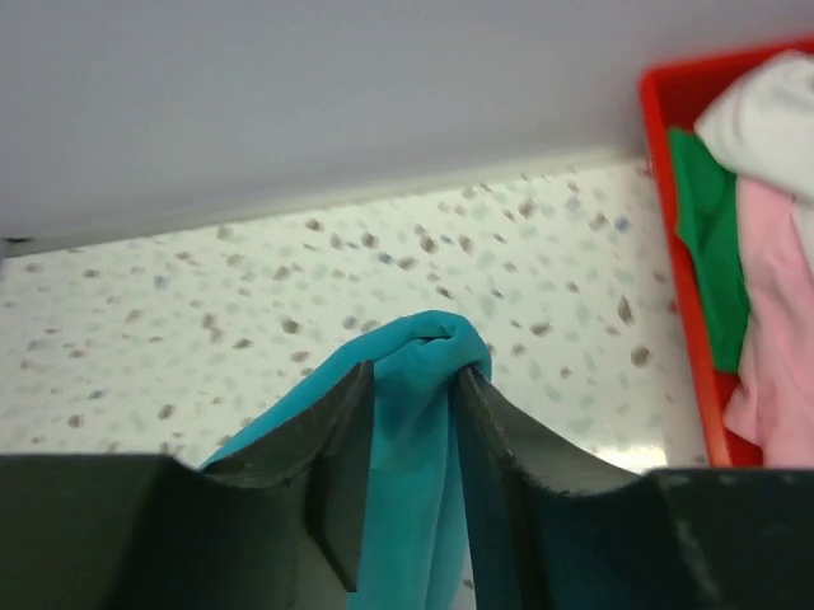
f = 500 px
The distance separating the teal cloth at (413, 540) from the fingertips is 5.3 cm.
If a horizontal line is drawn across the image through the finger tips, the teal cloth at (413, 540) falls below it.
